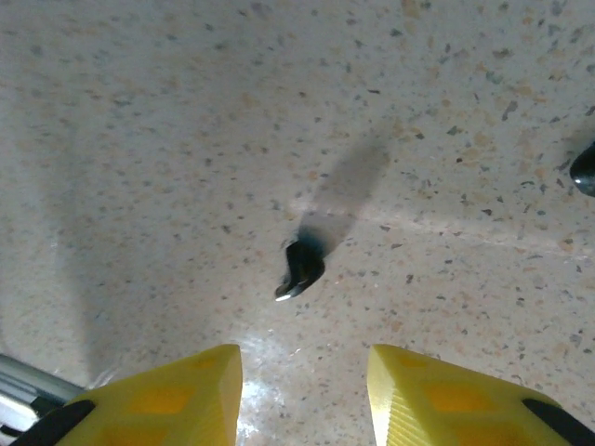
> Depth estimate for pixel (50, 170), please. I need it in m.
It's 0.170 metres away.
> how far away is the black earbud near (302, 268) from the camera in this shot
I need it in m.
That's 0.132 metres.
> Which of the two, pixel (9, 197) or pixel (331, 166), is further from the camera?
Pixel (9, 197) is further away.
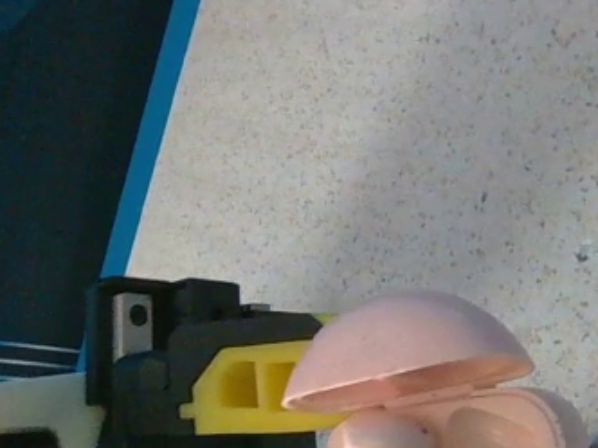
> Depth estimate for the case near (462, 445), please. I need it in m.
It's 0.122 metres away.
> how far away is pixel (476, 313) from the camera in this shot
I need it in m.
That's 0.117 metres.
> Which of the two, pixel (303, 322) or pixel (292, 11), is further from the camera?
Pixel (292, 11) is further away.
